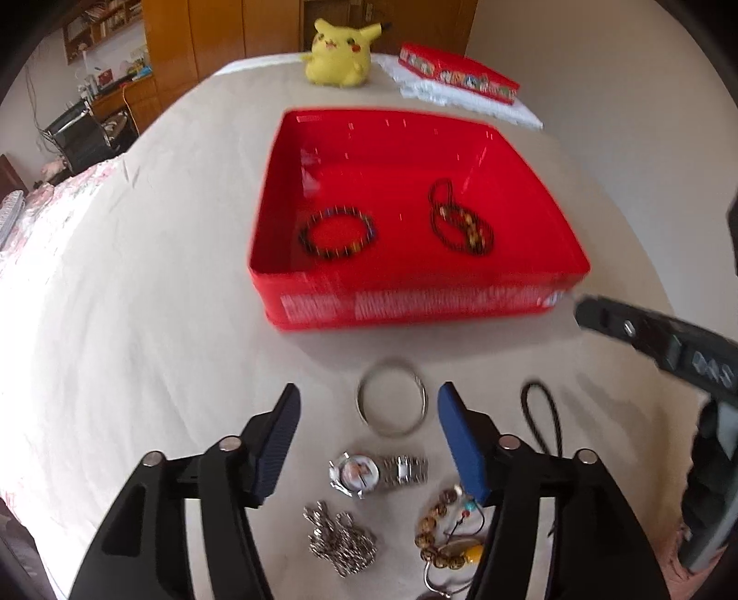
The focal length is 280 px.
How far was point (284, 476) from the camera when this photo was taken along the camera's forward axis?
154mm

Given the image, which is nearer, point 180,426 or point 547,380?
point 180,426

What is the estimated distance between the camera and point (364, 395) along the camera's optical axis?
184 mm

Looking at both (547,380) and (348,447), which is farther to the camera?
(547,380)

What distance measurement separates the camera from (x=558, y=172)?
378 mm

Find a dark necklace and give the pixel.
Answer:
(461, 226)

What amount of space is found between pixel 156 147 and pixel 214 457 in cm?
51.2

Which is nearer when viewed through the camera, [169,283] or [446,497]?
[446,497]

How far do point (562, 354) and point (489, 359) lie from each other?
0.273 feet

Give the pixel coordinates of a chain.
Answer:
(340, 541)

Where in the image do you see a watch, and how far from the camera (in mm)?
(354, 474), 155 mm

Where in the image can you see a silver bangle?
(392, 398)

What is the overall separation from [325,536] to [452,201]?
0.324 metres

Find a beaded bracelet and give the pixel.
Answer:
(337, 237)

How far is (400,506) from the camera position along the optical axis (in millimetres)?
151

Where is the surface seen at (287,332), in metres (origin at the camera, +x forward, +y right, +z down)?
(0.198, -0.058, 0.014)

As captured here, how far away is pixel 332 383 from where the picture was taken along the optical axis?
0.186 metres

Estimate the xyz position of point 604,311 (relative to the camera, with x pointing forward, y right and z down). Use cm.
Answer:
(11.3, 12.8, -0.1)

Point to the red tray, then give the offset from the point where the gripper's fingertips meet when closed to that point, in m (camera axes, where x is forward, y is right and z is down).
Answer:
(415, 303), offset (0.045, 0.030, -0.041)

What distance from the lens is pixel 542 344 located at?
0.214 m

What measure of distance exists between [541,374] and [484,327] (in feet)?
0.215

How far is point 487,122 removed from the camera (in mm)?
431

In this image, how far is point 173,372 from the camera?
17.4cm
